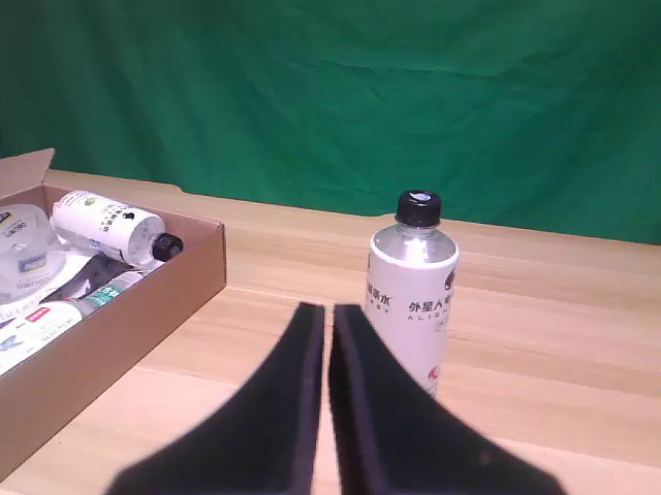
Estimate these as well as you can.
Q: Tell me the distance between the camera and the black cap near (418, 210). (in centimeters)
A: Around 34.6 centimeters.
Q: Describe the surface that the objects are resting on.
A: They are resting on a light wood-grain tabletop.
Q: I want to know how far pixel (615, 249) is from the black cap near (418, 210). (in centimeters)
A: Around 49.4 centimeters.
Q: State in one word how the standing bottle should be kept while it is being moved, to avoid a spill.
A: Upright
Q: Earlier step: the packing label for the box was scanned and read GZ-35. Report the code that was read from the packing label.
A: The packing label read GZ-35.
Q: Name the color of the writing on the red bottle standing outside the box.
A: Black, but that bottle is white.
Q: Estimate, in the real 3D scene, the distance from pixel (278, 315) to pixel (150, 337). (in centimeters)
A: Around 12.9 centimeters.
